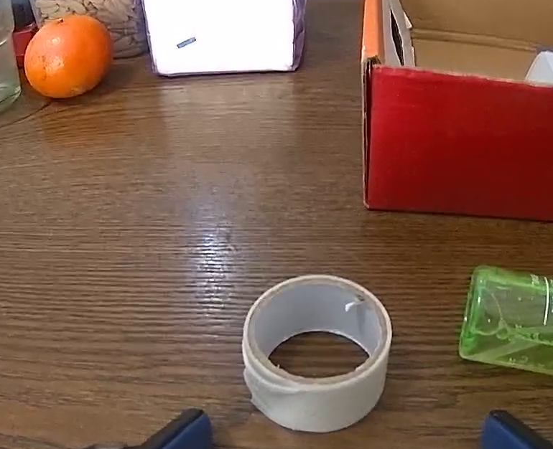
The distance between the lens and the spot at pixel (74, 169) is 28 cm.
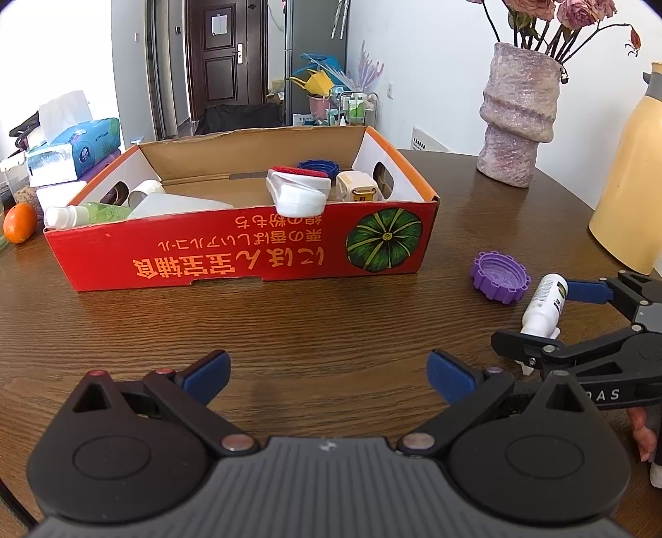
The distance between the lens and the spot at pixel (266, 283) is 24 cm.
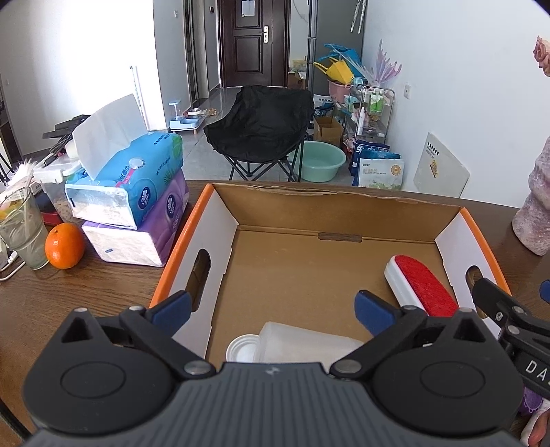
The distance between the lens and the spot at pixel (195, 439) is 3 cm.
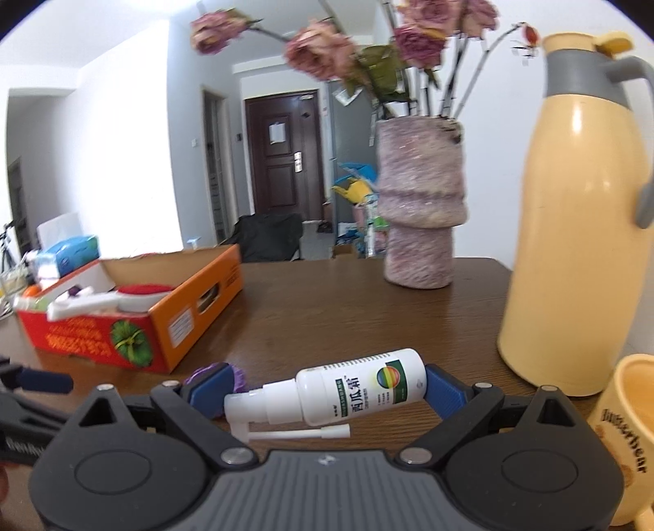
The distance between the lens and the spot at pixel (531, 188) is 20 cm.
